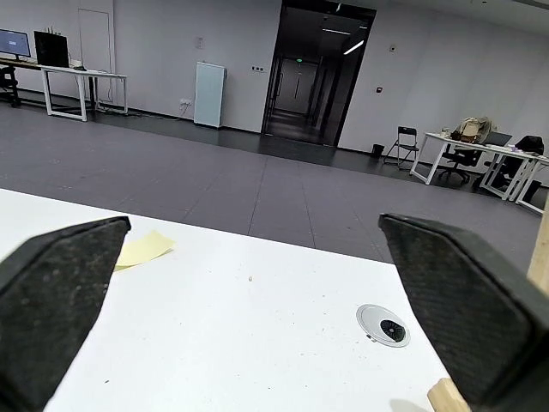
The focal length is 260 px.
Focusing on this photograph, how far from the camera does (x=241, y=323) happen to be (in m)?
0.284

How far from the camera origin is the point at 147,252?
361 millimetres

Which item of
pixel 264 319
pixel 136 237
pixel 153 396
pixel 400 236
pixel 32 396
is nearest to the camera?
pixel 32 396

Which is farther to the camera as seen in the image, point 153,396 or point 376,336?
point 376,336

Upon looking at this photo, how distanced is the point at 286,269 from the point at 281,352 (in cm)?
13.7

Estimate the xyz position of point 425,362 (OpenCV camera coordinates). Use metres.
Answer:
(0.167, 0.159, 0.281)

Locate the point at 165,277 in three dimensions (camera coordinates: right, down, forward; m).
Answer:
(-0.131, 0.079, 0.327)

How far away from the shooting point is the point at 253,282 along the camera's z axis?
345 millimetres

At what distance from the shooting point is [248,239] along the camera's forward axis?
44.2 centimetres

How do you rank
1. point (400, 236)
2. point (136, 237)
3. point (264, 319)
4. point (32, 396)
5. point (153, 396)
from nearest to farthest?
point (32, 396) < point (400, 236) < point (153, 396) < point (264, 319) < point (136, 237)

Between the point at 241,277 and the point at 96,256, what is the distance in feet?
0.922

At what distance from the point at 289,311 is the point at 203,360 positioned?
0.112 m

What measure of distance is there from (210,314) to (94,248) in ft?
0.764

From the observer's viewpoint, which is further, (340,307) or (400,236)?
(340,307)

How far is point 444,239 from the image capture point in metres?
0.067

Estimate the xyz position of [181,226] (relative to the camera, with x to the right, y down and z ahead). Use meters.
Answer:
(-0.152, 0.019, 0.445)

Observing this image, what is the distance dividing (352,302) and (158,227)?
0.320 meters

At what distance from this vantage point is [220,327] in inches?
10.81

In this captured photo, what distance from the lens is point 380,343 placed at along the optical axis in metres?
0.292

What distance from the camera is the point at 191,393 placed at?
0.213m

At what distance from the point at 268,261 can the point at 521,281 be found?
0.349m

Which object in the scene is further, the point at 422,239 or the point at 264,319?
the point at 264,319

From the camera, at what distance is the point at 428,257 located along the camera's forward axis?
0.072 m
